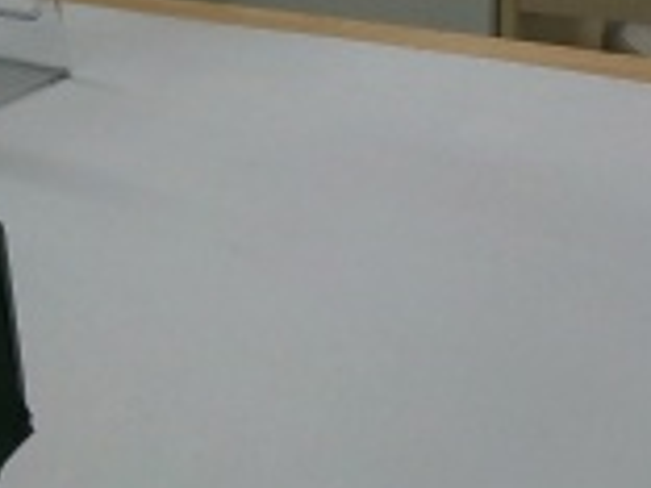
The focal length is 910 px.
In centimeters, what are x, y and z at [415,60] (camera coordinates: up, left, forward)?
(9.8, -4.8, 48.0)

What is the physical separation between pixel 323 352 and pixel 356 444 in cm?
4.0

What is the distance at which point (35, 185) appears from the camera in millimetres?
383

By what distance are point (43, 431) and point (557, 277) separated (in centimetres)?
16.3

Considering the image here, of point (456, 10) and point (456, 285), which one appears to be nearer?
point (456, 285)

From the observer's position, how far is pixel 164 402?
25.6 centimetres

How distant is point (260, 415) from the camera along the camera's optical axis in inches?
9.78

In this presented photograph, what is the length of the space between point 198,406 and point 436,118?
20.9 cm

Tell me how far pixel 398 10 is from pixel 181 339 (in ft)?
4.772

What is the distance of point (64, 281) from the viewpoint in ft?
1.031

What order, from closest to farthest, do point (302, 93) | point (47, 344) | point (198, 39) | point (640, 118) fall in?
point (47, 344)
point (640, 118)
point (302, 93)
point (198, 39)

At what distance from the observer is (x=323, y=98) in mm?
444

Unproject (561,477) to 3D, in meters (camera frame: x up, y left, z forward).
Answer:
(-0.057, -0.057, 0.221)

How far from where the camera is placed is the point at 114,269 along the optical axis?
31.9 cm

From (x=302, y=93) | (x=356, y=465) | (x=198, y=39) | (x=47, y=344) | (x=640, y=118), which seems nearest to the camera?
(x=356, y=465)

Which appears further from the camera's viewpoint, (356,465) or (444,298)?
(444,298)

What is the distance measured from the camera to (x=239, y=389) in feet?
0.847

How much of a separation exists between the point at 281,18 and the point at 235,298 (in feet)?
1.260

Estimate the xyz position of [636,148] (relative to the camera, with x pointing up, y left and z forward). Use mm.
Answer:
(40, -130, 374)

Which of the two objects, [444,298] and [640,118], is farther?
[640,118]

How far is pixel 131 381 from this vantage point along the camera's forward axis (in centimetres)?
26.6

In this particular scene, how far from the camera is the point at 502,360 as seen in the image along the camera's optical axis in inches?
10.29

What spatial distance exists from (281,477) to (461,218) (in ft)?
0.450
